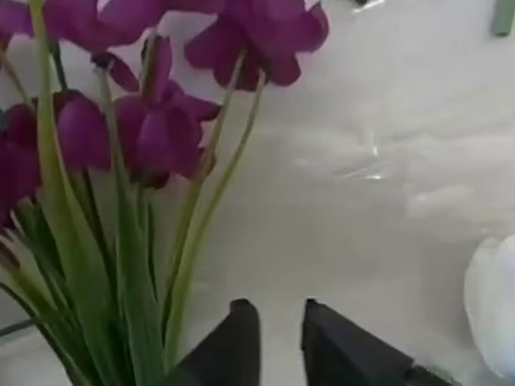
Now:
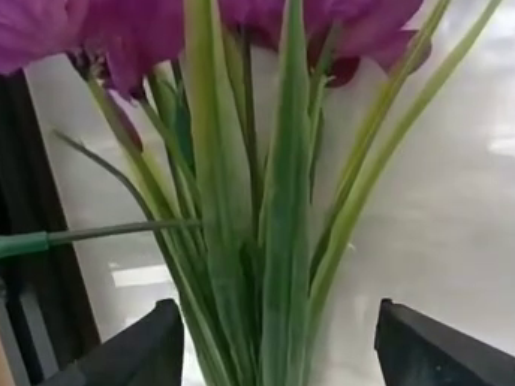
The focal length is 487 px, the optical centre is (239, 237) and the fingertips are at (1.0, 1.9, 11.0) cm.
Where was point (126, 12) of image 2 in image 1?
out of view
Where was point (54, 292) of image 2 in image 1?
out of view
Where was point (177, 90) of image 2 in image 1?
[35, 212]
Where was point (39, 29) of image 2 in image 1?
out of view
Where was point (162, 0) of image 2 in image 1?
[21, 161]
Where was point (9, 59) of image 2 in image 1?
out of view
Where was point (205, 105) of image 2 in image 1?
[65, 231]
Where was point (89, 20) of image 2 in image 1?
out of view
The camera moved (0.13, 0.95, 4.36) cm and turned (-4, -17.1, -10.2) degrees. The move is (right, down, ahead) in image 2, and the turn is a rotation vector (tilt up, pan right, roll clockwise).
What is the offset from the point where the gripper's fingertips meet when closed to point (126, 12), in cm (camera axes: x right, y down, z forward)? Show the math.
Match in image 1: out of view, so can't triangulate
Depth by eye ~ 10.8 cm
Right of the camera = (x - centre x) * depth / focal length = (126 - 239) * 10.8 / 487 = -2.5 cm
Down from the camera = (y - centre y) * depth / focal length = (12 - 237) * 10.8 / 487 = -5.0 cm
Offset = (right, down, depth) - fingertips = (-2.5, -5.0, 10.8) - (1.0, 1.9, 11.0) = (-3.5, -6.9, -0.2) cm
Between the fingers? no
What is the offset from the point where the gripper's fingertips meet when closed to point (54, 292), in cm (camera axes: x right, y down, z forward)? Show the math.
Match in image 1: out of view, so can't triangulate
Depth by eye ~ 15.0 cm
Right of the camera = (x - centre x) * depth / focal length = (54 - 239) * 15.0 / 487 = -5.7 cm
Down from the camera = (y - centre y) * depth / focal length = (292 - 237) * 15.0 / 487 = 1.7 cm
Offset = (right, down, depth) - fingertips = (-5.7, 1.7, 15.0) - (1.0, 1.9, 11.0) = (-6.7, -0.2, 4.0) cm
Between the fingers? no
